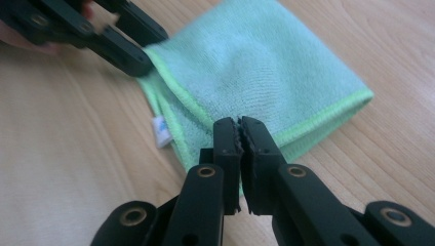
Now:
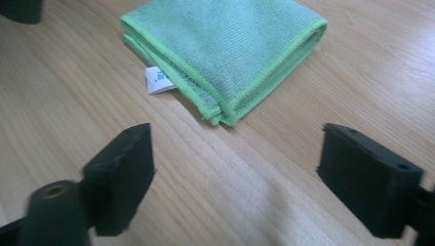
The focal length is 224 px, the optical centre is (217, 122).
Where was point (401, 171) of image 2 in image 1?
on the gripper
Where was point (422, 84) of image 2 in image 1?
out of view
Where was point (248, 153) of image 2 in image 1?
[350, 148]
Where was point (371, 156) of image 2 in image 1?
on the gripper
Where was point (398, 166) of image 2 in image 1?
on the gripper
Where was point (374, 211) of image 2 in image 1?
on the gripper
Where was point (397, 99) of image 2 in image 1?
out of view
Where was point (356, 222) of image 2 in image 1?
out of view
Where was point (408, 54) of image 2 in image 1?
out of view
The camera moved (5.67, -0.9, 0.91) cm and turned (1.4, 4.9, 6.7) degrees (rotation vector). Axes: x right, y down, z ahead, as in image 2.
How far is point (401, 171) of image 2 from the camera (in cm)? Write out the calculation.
In image 1: it moves with the camera, so can't triangulate
Estimated depth: about 6.0 cm
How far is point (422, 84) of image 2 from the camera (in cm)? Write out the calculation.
In image 1: out of view, so can't triangulate
Estimated depth: about 17.5 cm
